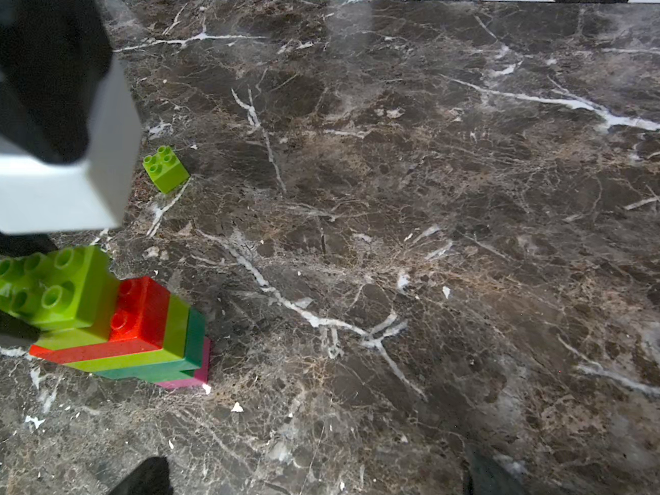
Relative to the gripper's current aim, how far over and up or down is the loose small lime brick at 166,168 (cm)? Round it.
15 to the left, then 3 up
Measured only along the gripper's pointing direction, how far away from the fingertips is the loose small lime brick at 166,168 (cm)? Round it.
28
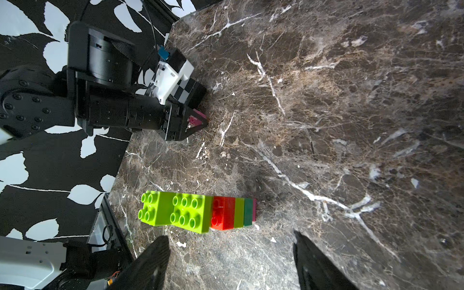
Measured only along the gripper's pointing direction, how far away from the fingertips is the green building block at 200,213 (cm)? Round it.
5
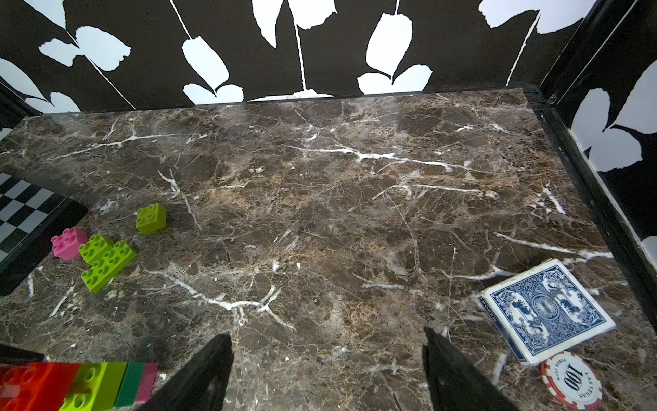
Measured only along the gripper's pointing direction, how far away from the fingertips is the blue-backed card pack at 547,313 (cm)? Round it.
10
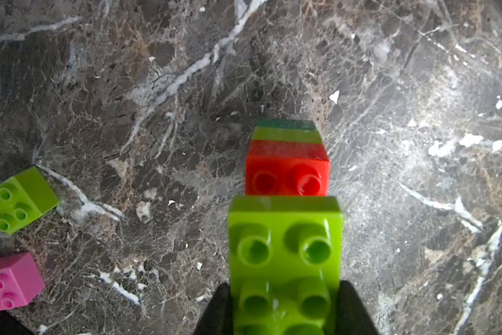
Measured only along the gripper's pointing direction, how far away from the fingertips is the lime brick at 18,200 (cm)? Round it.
10
